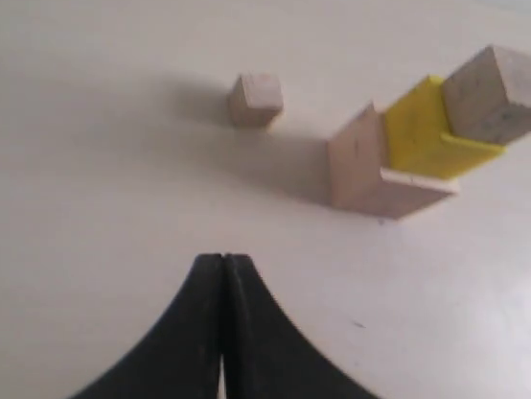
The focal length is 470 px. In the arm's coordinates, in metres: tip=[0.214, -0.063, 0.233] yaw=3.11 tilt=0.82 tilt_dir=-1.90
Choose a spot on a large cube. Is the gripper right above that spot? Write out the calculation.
Large cube: at (365, 187)
Spot straight below the gripper: (116, 343)
Gap right in the picture ≈ 0.194 m
Gap up in the picture ≈ 0.127 m
Picture right, in the arm's axes = (cos(yaw), sin(yaw)) = (cos(3.11), sin(3.11)) = (-1.000, 0.032)
Picture up, in the arm's axes = (-sin(yaw), cos(yaw)) = (-0.032, -1.000)
Move = gap right * picture right + gap up * picture up = 0.194 * (-1.000, 0.032) + 0.127 * (-0.032, -1.000) = (-0.198, -0.121) m
Target = tip + move = (0.214, -0.063) + (-0.198, -0.121) = (0.016, -0.184) m
Distance to move = sqrt((-0.198)^2 + (-0.121)^2) = 0.232 m
Lined up (within 0.02 m)? 0.232 >= 0.02, so no
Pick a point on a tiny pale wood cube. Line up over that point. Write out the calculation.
Tiny pale wood cube: at (255, 99)
Spot straight below the gripper: (116, 343)
Gap right in the picture ≈ 0.102 m
Gap up in the picture ≈ 0.210 m
Picture right, in the arm's axes = (cos(yaw), sin(yaw)) = (cos(3.11), sin(3.11)) = (-1.000, 0.032)
Picture up, in the arm's axes = (-sin(yaw), cos(yaw)) = (-0.032, -1.000)
Move = gap right * picture right + gap up * picture up = 0.102 * (-1.000, 0.032) + 0.210 * (-0.032, -1.000) = (-0.109, -0.207) m
Target = tip + move = (0.214, -0.063) + (-0.109, -0.207) = (0.105, -0.270) m
Distance to move = sqrt((-0.109)^2 + (-0.207)^2) = 0.234 m
Already lined up (within 0.02 m)? 0.234 >= 0.02, so no
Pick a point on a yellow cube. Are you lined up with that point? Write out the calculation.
Yellow cube: at (423, 147)
Spot straight below the gripper: (116, 343)
Gap right in the picture ≈ 0.204 m
Gap up in the picture ≈ 0.139 m
Picture right, in the arm's axes = (cos(yaw), sin(yaw)) = (cos(3.11), sin(3.11)) = (-1.000, 0.032)
Picture up, in the arm's axes = (-sin(yaw), cos(yaw)) = (-0.032, -1.000)
Move = gap right * picture right + gap up * picture up = 0.204 * (-1.000, 0.032) + 0.139 * (-0.032, -1.000) = (-0.208, -0.132) m
Target = tip + move = (0.214, -0.063) + (-0.208, -0.132) = (0.006, -0.195) m
Distance to move = sqrt((-0.208)^2 + (-0.132)^2) = 0.246 m
Lined up (within 0.02 m)? 0.246 >= 0.02, so no
